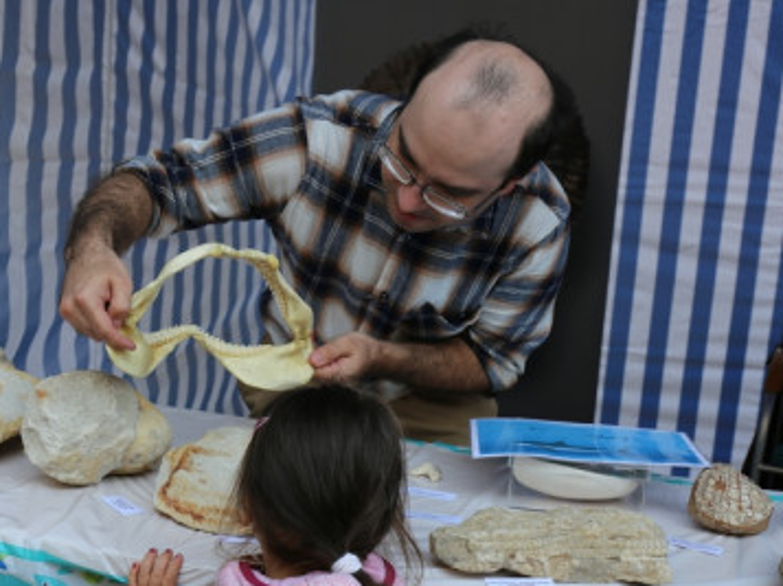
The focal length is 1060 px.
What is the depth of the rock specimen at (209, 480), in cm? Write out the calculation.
Edges: (226, 425), (226, 535)
True size: about 16.8 cm
Apparent size = 535 - 425 = 110 px
Distance = focal length * true size / apparent size = 1060 * 16.8 / 110 = 161.9 cm
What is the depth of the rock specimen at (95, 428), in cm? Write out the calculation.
Edges: (20, 429), (170, 429)
True size: about 23.4 cm
Apparent size = 170 - 20 = 150 px
Distance = focal length * true size / apparent size = 1060 * 23.4 / 150 = 165.4 cm
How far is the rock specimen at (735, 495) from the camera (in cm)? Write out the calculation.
Edges: (688, 502), (772, 502)
True size: about 12.9 cm
Apparent size = 772 - 688 = 84 px
Distance = focal length * true size / apparent size = 1060 * 12.9 / 84 = 162.8 cm
